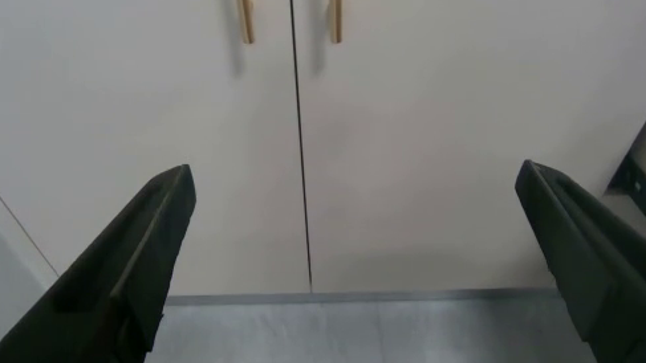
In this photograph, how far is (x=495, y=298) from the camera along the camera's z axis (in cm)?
86.0

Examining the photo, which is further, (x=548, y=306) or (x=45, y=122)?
(x=548, y=306)

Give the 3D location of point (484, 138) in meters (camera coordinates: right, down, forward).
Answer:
(0.198, -0.053, 0.527)

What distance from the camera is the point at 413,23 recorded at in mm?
426

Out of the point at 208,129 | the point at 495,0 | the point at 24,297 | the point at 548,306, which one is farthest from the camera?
the point at 548,306

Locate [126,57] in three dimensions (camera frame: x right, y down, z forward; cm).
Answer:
(-20.2, -12.7, 44.6)

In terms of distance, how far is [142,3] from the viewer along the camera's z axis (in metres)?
0.41

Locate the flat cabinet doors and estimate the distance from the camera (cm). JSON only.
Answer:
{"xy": [435, 111], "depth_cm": 49.8}

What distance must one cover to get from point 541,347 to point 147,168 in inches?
29.66

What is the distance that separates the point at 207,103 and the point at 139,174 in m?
0.15

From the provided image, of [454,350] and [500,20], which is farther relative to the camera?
[454,350]

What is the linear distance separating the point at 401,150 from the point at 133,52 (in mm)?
319

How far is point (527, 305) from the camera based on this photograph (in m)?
0.85

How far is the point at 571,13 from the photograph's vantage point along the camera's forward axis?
0.42m

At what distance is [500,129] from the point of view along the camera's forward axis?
0.52 m

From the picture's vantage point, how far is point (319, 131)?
0.52 meters

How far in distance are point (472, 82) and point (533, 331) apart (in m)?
0.57

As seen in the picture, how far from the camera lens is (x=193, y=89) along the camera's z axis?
1.552 ft
